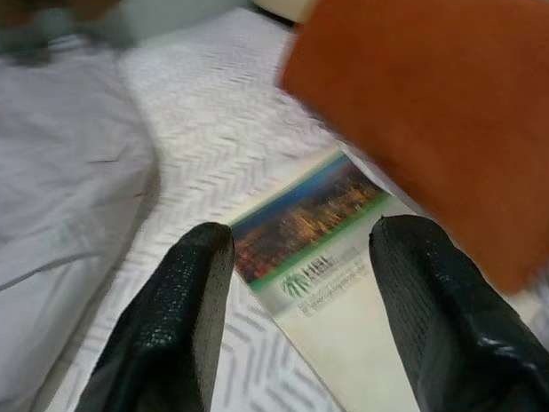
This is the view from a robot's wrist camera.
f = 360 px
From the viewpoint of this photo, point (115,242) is 387mm away.
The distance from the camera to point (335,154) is 484mm.
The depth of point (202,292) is 67mm.
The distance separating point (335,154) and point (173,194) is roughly 224mm.
